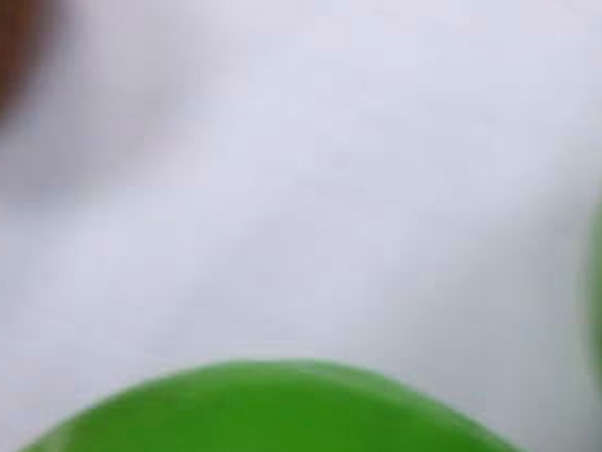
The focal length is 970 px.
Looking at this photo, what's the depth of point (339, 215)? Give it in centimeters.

19.5

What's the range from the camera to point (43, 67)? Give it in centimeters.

21.7

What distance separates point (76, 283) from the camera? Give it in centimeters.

20.1

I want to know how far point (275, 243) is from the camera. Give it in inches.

7.7

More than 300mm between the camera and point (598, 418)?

no

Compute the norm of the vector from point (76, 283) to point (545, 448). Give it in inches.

3.9

